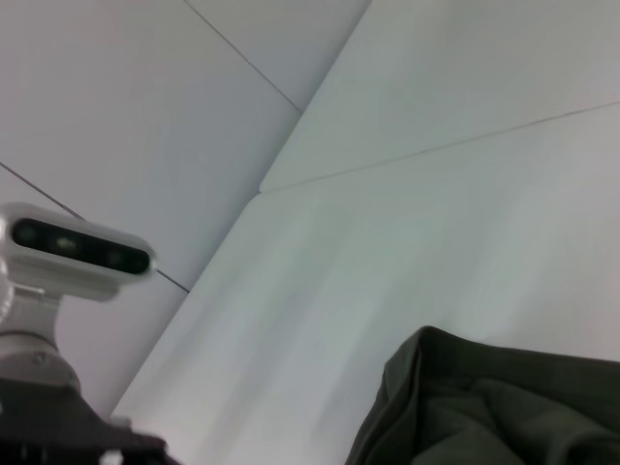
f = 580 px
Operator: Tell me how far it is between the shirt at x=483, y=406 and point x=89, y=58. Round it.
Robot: About 31 inches apart.
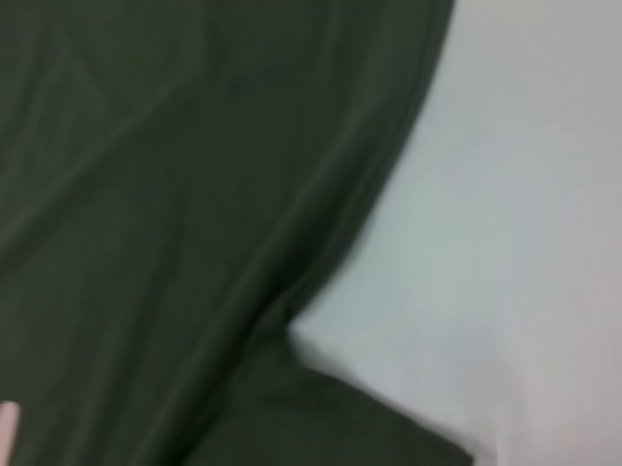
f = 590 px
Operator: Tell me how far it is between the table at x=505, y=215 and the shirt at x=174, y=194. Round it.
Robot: About 7 inches apart.
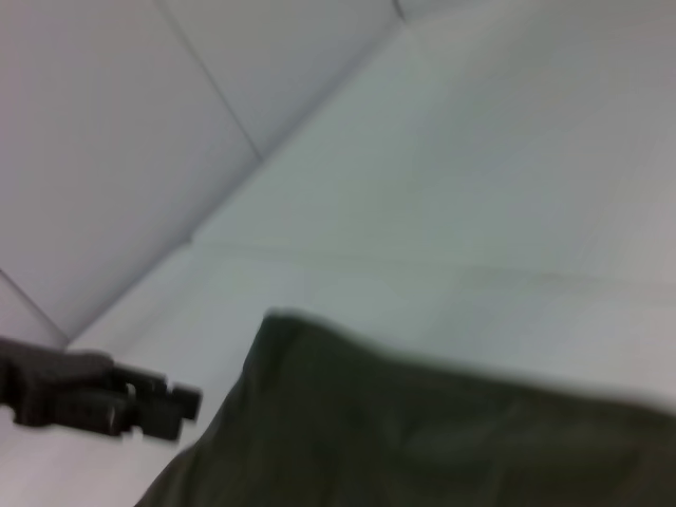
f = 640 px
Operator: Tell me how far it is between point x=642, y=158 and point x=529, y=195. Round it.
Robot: About 4 inches apart.
